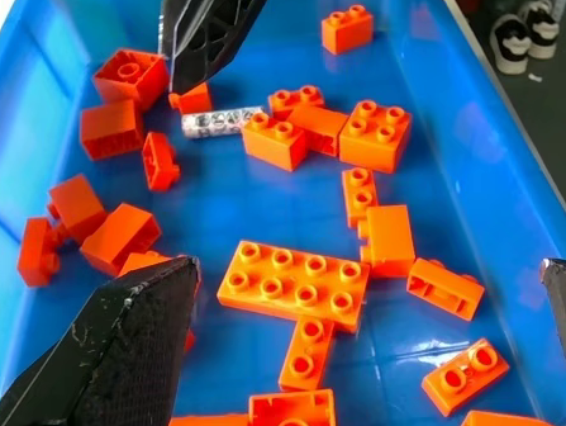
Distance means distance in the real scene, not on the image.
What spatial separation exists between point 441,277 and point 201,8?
0.145 m

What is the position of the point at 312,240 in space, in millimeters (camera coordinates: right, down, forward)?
(14, 13, 235)

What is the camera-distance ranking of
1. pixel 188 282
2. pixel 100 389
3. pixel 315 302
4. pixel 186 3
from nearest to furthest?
pixel 100 389 < pixel 188 282 < pixel 315 302 < pixel 186 3

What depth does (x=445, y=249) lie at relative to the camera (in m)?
0.223

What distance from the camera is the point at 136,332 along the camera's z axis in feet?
0.238

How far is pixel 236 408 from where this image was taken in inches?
7.35

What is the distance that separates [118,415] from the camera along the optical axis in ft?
0.219

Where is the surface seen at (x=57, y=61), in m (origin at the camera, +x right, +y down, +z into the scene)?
(-0.134, -0.090, 0.312)

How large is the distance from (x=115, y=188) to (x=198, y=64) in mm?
88

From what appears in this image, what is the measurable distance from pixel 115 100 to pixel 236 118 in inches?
3.13

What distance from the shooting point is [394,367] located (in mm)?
191

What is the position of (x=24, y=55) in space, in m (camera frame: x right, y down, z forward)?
(-0.137, -0.084, 0.279)

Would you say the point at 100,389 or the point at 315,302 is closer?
the point at 100,389

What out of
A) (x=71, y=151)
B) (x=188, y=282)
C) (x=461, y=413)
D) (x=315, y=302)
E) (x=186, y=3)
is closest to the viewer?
(x=188, y=282)

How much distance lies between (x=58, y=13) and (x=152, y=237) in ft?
0.582

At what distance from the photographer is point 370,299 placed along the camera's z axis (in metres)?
0.212

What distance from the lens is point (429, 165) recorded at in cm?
25.7

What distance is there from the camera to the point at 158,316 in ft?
0.267

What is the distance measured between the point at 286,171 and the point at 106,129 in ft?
0.331

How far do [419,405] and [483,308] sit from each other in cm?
5.1

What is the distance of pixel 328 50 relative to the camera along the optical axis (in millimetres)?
339

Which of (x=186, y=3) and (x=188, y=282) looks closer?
(x=188, y=282)

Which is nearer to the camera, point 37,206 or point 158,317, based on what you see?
point 158,317
